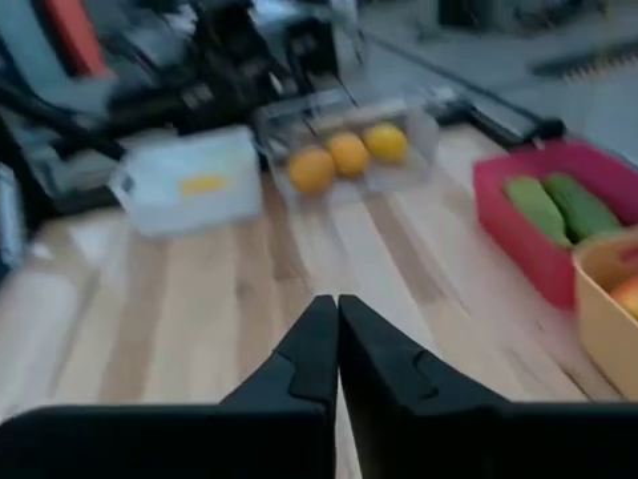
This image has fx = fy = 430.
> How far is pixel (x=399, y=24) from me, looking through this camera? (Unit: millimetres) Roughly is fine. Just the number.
4642
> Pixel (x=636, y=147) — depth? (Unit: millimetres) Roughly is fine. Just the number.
2167
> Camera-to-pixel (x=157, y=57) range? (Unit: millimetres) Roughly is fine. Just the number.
1191
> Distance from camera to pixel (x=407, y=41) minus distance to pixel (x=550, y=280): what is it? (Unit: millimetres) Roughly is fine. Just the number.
4027
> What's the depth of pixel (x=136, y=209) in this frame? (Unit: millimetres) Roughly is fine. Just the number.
566
